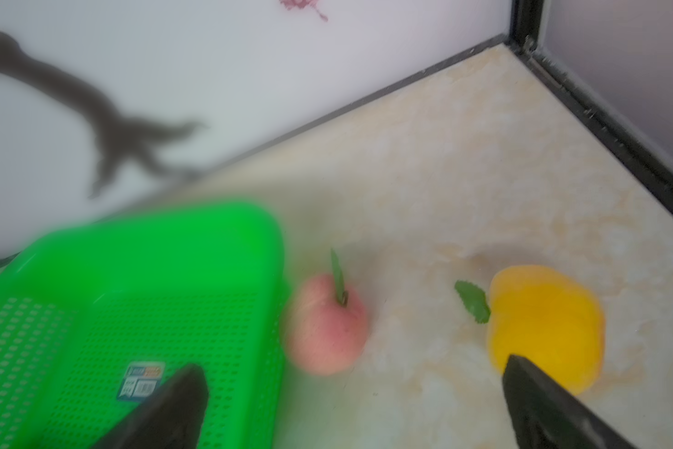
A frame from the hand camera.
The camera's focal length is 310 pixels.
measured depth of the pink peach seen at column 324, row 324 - 23.5 cm.
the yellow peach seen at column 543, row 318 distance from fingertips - 14.9 cm.
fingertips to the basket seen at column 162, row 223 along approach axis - 21.1 cm.
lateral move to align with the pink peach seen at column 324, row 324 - 2.5 cm left.
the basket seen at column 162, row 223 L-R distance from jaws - 20.0 cm left.
